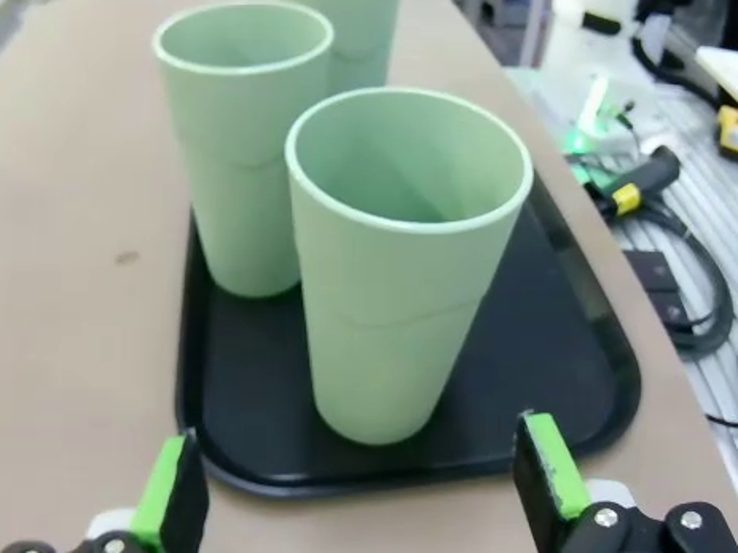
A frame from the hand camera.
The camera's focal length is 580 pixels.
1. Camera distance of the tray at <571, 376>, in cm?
33.0 centimetres
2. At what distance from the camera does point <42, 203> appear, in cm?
40.0 centimetres
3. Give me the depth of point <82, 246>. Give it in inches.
14.7 inches
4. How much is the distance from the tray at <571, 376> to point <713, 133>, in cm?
74.7 centimetres
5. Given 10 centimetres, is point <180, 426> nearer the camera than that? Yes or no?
no
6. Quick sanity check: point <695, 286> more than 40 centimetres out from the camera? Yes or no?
yes
